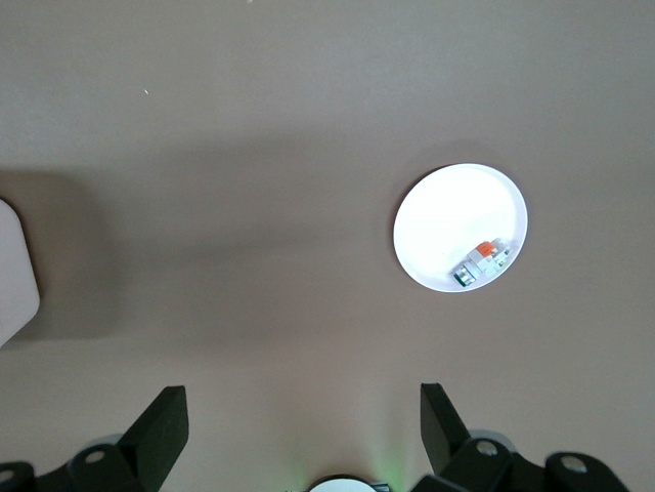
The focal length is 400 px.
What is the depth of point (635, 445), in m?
0.712
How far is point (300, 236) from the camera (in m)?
0.559
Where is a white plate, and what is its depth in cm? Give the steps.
Position in the image: (465, 205)
Edges: (430, 287), (490, 167)
Span in pixels = sqrt((490 - 430)**2 + (287 - 167)**2) = 134 px
True span ~ 18.5 cm
Depth = focal length * true span / span in pixels = 400 * 18.5 / 134 = 55.2 cm
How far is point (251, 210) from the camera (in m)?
0.544
